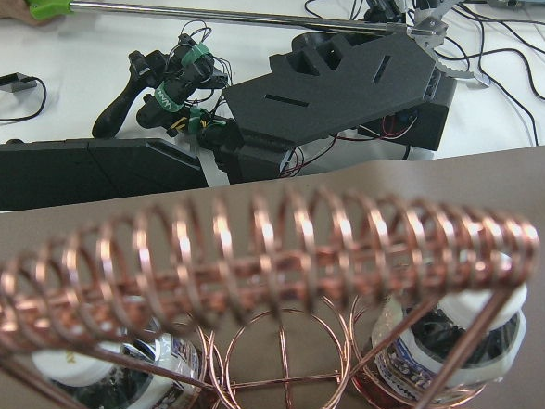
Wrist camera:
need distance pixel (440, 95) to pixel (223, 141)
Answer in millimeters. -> 252 mm
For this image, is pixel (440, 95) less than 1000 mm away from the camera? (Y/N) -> Y
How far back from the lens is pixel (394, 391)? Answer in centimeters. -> 24.4 cm
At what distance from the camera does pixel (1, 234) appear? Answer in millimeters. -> 447 mm
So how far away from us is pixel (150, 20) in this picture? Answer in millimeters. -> 787 mm
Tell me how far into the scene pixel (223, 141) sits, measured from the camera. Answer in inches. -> 20.1 in
